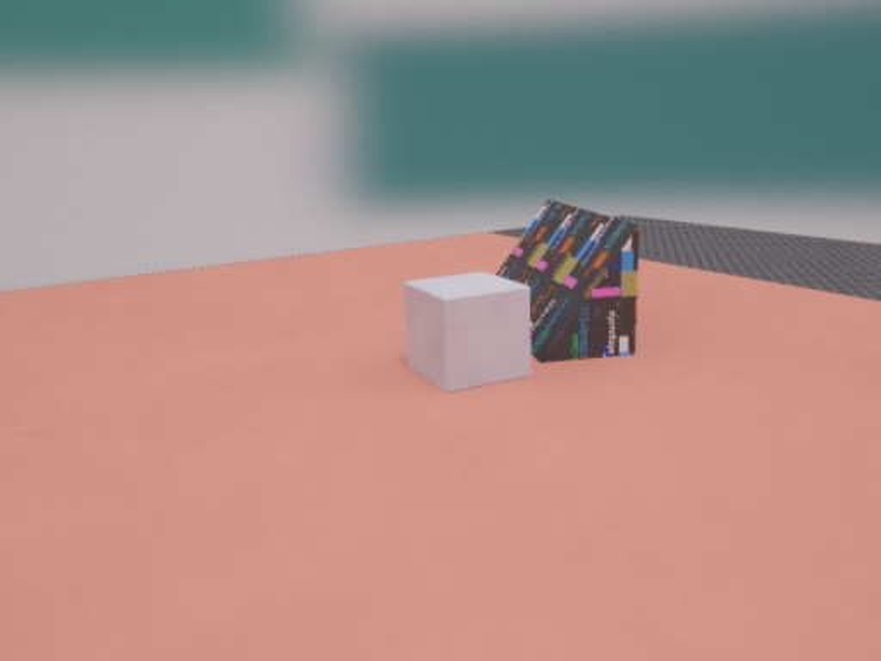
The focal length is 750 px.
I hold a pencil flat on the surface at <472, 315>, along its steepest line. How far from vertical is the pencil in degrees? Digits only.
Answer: 0
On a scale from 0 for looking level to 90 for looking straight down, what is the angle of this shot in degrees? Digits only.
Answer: 15
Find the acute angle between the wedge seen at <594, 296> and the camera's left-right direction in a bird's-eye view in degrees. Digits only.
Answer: 80
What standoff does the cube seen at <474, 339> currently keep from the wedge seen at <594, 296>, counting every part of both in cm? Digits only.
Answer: 1.5
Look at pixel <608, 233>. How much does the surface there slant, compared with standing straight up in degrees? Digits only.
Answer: 37
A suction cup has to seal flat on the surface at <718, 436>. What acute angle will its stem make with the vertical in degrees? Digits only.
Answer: 0
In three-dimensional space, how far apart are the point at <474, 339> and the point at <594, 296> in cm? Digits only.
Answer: 7.1
